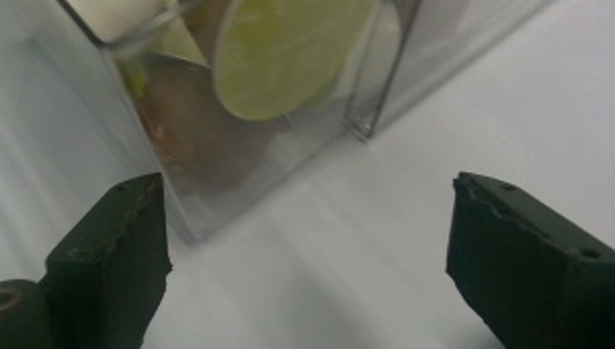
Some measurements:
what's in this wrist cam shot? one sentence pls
A blurry view of clear plastic containers, one holding a yellow-green round item and something brownish, on a whitish surface with two dark gripper fingers in the foreground.
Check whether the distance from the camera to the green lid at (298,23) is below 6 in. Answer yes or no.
yes
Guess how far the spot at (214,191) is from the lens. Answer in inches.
6.1
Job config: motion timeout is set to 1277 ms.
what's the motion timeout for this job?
1277 ms
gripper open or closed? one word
Open
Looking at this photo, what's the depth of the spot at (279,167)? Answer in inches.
6.8
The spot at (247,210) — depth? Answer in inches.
6.5
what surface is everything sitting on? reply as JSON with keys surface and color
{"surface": "plain, smooth-looking surface", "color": "whitish grey"}
